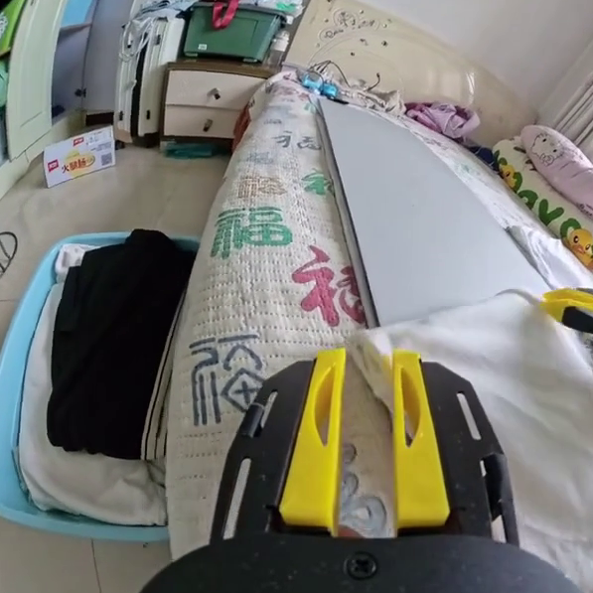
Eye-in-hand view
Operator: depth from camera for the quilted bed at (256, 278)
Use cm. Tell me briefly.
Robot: From the lens, the quilted bed at (256, 278) is about 27.4cm away.
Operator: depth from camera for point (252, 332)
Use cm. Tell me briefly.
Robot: From the lens, point (252, 332) is about 23.0cm away.
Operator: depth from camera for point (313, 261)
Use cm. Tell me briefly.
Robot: From the lens, point (313, 261) is about 30.9cm away.
